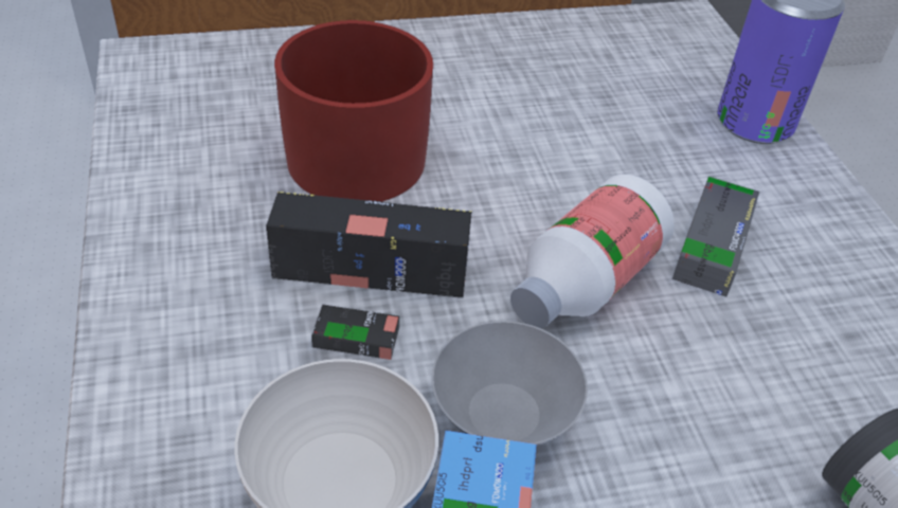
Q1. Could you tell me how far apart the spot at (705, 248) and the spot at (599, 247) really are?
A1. 9.7 centimetres.

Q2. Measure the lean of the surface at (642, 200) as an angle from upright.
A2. 71 deg.

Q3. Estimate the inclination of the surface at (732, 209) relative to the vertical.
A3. 90 deg.

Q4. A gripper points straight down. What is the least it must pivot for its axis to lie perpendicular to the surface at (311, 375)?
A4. 80 deg.

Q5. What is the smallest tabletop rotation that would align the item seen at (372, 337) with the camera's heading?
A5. 84 deg.

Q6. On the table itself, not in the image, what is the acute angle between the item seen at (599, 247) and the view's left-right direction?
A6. 49 deg.

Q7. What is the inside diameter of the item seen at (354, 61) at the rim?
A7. 10.3 centimetres.

